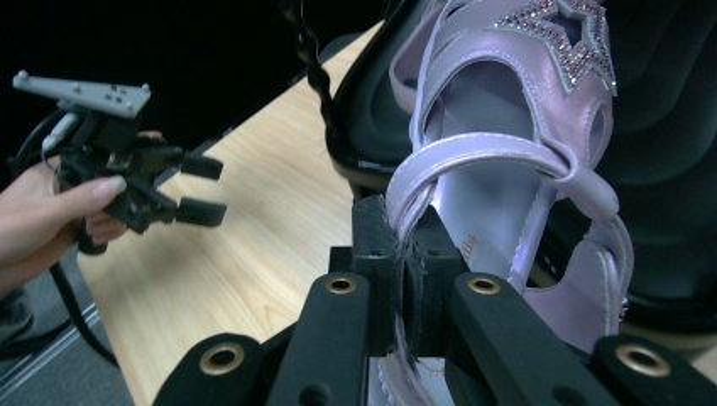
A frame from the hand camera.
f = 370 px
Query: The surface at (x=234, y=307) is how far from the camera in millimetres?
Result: 336 mm.
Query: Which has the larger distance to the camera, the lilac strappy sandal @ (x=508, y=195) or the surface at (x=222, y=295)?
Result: The surface at (x=222, y=295).
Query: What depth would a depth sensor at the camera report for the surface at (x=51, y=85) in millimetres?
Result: 289 mm.
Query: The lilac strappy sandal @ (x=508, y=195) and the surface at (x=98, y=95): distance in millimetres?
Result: 341 mm.
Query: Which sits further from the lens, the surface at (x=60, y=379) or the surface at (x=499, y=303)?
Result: The surface at (x=60, y=379).
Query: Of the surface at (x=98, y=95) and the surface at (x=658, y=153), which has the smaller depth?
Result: The surface at (x=658, y=153).
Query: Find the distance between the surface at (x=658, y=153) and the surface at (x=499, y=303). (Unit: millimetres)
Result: 177 mm.
